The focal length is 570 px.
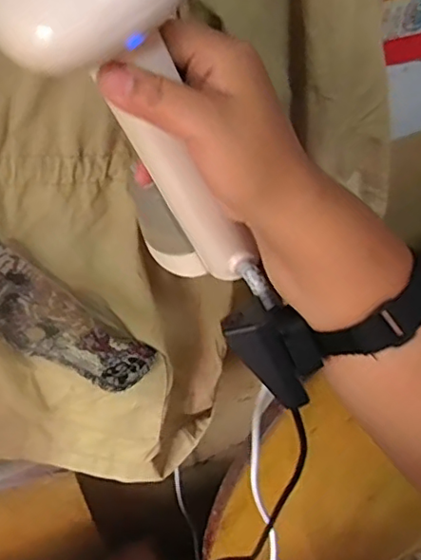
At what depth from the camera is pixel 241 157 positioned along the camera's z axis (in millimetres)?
273

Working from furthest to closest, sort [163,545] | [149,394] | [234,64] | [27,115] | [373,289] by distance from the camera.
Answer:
1. [163,545]
2. [149,394]
3. [27,115]
4. [373,289]
5. [234,64]

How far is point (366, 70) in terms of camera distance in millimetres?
405

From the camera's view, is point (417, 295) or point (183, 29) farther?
point (417, 295)

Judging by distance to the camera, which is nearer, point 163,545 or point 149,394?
point 149,394

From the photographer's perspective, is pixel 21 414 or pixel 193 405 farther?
pixel 193 405

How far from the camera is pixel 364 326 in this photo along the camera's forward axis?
32.9 cm

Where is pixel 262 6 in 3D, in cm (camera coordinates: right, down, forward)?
(3.4, -17.9, 37.2)

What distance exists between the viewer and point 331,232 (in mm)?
304

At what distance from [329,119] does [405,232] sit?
430 mm

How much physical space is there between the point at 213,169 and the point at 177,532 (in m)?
0.97

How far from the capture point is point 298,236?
30.6cm

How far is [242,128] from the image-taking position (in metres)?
0.27

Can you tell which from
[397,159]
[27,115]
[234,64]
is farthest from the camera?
[397,159]

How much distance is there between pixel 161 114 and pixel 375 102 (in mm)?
234

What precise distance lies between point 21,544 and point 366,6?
75.6 centimetres

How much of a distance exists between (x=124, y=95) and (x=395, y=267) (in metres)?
0.17

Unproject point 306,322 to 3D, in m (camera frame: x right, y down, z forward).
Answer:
(0.056, 0.024, 0.345)

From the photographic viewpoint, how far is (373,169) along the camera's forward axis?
503 millimetres

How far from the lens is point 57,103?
380 mm

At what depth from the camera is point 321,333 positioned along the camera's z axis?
341 mm

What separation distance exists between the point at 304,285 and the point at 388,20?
1.066ft

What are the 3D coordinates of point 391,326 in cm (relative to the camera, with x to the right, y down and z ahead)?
(10.0, 2.5, 32.7)
